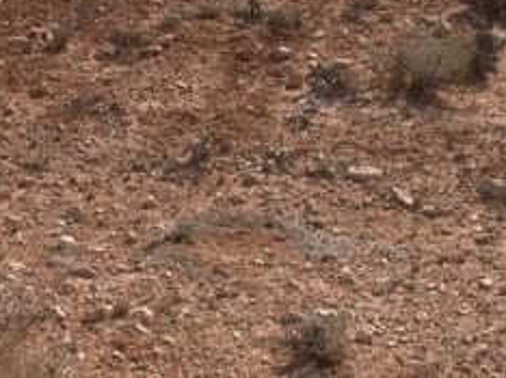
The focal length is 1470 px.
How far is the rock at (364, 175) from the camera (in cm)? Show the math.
Endpoints: (345, 173), (383, 173)
Real size ≈ 21.4 cm
Size in the image = 383 - 345 = 38 px
Distance = focal length × real size / size in the image = 1470 × 21.4 / 38 = 827.8 cm
